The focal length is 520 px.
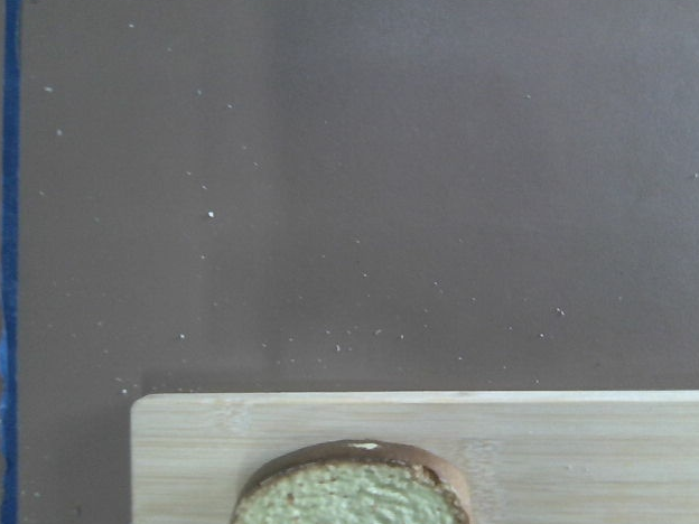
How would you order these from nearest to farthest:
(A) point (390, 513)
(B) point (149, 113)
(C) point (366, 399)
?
(A) point (390, 513)
(C) point (366, 399)
(B) point (149, 113)

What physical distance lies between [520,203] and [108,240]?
0.21 metres

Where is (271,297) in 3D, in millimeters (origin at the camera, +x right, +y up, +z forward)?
(-39, -18, 259)

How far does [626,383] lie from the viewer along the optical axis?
0.24 meters

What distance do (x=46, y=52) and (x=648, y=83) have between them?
11.88 inches

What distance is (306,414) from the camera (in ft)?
0.80

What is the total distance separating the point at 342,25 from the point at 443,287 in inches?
5.45

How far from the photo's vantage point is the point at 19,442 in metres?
0.27

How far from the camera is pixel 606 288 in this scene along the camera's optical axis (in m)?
0.24

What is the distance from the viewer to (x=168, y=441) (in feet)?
0.82

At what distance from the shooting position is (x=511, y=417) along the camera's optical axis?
0.23 meters

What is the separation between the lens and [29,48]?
0.894 ft

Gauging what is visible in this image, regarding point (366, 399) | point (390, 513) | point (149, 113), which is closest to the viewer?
point (390, 513)

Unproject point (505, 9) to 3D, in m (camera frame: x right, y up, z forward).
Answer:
(0.075, 0.121, 0.247)

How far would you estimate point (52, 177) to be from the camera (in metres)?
0.27

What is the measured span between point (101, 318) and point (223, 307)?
65 mm

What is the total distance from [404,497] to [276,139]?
6.92 inches

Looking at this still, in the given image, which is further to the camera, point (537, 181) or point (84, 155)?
point (84, 155)

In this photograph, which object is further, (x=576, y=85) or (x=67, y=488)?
(x=67, y=488)

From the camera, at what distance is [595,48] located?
0.24 m

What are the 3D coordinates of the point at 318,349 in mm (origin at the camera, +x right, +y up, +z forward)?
(-15, -43, 256)

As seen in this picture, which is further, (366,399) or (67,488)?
(67,488)

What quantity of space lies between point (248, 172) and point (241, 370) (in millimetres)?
99
